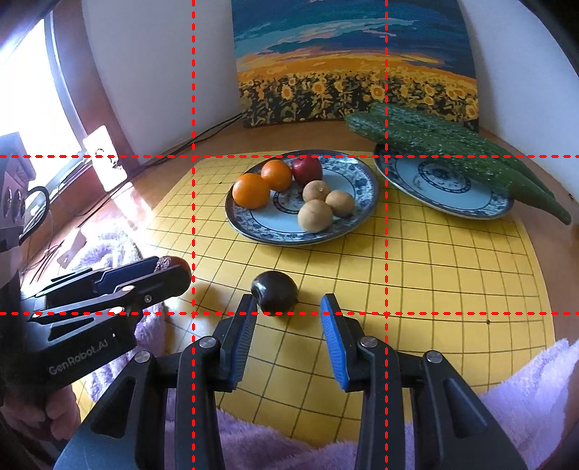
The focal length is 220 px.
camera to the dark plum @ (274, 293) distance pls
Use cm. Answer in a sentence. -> Its depth is about 13 centimeters.
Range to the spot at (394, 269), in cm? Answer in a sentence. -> The depth is 15 centimeters.
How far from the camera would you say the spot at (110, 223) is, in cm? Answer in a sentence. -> I'd say 29 centimeters.
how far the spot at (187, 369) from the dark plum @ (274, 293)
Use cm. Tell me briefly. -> 7 centimeters or so.
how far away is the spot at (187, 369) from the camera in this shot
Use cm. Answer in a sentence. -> I'd say 6 centimeters.
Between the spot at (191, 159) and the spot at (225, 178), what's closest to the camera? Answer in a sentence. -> The closer one is the spot at (225, 178).
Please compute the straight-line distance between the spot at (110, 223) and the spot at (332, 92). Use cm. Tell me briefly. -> Close to 46 centimeters.
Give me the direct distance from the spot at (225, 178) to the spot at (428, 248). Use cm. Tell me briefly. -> Estimated: 25 centimeters.
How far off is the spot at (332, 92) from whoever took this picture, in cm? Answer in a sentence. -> Its depth is about 34 centimeters.
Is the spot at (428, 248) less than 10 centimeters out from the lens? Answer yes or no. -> no
